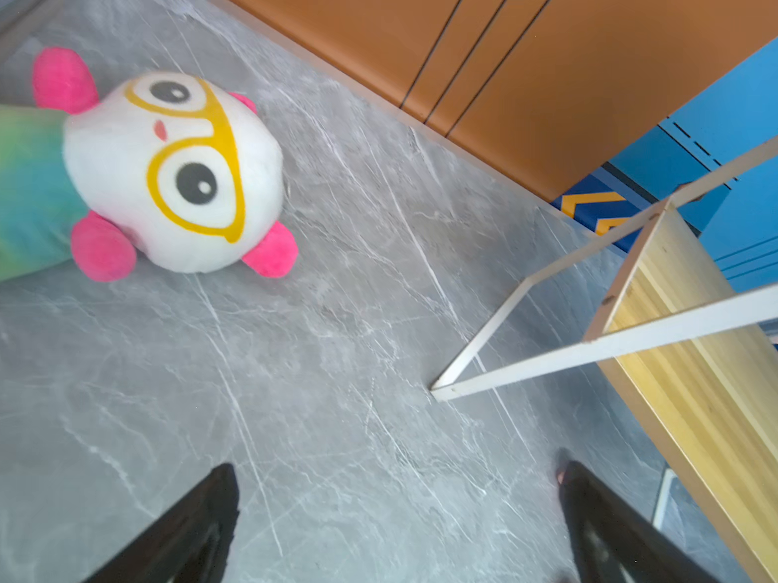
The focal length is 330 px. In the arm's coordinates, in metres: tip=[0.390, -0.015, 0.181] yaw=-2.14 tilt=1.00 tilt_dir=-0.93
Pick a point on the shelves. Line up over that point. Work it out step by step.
Shelves: pixel (719, 410)
Spot straight below the gripper: (288, 468)
Offset right in the image ≈ 0.221 m
Offset up in the image ≈ 0.029 m
Image right, in the arm's axes = (cos(yaw), sin(yaw)) = (cos(-2.14), sin(-2.14)) = (-0.539, -0.842)
Image up, in the arm's axes = (-sin(yaw), cos(yaw)) = (0.842, -0.539)
Move = offset right * image right + offset up * image up = 0.221 * (-0.539, -0.842) + 0.029 * (0.842, -0.539) = (-0.095, -0.202) m
Goal = tip + move = (0.390, -0.015) + (-0.095, -0.202) = (0.295, -0.217) m
Distance to move = sqrt((-0.095)^2 + (-0.202)^2) = 0.223 m
Lined up before the move (within 0.02 m)? 0.223 >= 0.02, so no
